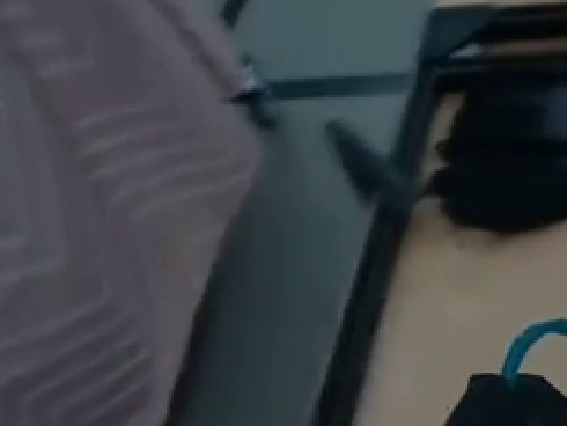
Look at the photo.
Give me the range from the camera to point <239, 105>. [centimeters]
Approximately 143.4 cm
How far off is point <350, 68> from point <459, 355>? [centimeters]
Approximately 143.0 cm
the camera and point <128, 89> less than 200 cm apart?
Yep
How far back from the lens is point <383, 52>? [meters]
Approximately 1.793 m
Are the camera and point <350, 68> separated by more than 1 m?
Yep
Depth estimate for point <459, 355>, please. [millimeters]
Approximately 437 mm
